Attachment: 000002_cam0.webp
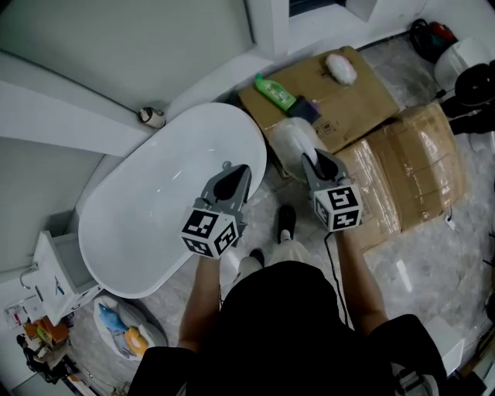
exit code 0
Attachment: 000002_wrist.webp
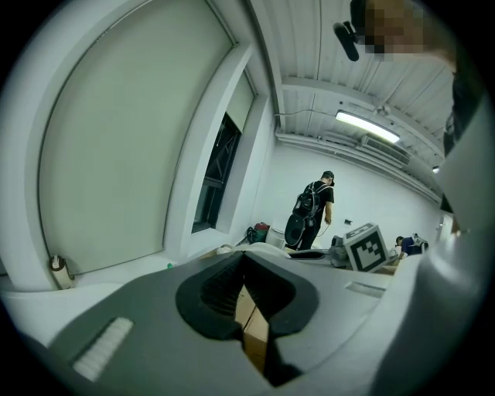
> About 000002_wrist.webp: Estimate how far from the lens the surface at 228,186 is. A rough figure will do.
The surface at 228,186 lies at roughly 1.6 meters from the camera.
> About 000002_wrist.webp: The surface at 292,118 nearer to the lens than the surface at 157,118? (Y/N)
N
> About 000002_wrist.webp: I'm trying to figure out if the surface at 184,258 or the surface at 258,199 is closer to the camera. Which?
Comparing how far the surface at 184,258 and the surface at 258,199 are from the camera, the nearer is the surface at 184,258.
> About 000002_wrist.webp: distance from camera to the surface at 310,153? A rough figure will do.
Looking through the camera, the surface at 310,153 is about 2.6 meters away.
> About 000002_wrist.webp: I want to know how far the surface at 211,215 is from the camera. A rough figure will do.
The camera is separated from the surface at 211,215 by 1.7 meters.
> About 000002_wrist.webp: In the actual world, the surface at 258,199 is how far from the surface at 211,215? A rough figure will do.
From the surface at 258,199 to the surface at 211,215 it is 1.3 meters.
